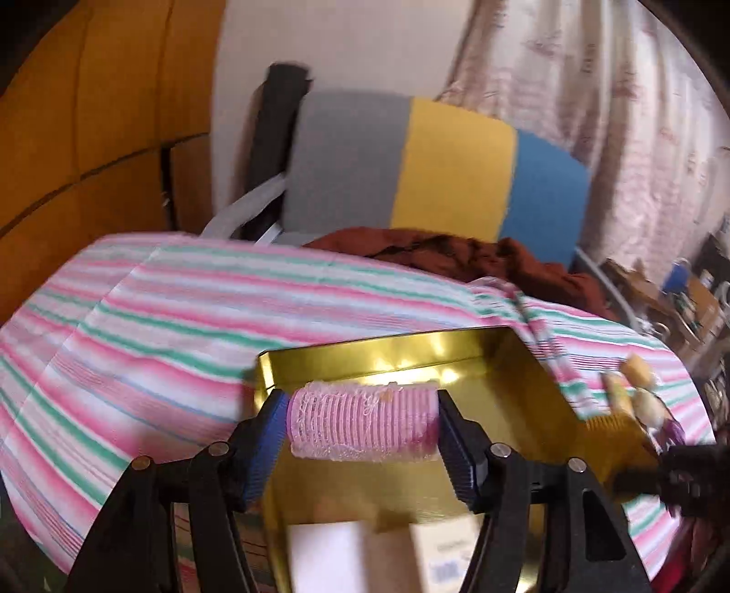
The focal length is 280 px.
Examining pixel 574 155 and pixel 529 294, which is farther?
pixel 574 155

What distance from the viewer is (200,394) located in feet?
0.78

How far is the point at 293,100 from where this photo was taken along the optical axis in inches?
30.55

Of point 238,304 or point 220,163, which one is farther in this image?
point 220,163

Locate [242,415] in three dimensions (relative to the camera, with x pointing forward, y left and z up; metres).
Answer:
(0.230, 0.105, -0.088)

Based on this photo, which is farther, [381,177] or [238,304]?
[381,177]

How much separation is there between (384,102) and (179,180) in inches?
32.54

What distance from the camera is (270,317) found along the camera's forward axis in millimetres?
329

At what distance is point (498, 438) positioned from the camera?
23.8cm

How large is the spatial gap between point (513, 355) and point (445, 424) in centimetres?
23.4

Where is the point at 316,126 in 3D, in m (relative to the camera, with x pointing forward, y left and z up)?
(0.774, 0.140, 0.645)

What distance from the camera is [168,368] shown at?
9.81 inches

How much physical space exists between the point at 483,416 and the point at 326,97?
100.6cm

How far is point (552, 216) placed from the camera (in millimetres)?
807

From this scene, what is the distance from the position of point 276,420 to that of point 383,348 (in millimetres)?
168

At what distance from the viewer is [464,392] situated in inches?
11.01

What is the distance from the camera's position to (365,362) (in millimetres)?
265

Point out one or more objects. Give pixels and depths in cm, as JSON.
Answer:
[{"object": "gold tin box", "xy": [515, 402], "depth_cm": 27.2}, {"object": "pink hair roller", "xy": [362, 426], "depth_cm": 11.0}, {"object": "striped tablecloth", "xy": [182, 310], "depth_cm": 31.7}, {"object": "brown cloth", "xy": [456, 255], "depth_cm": 65.0}]
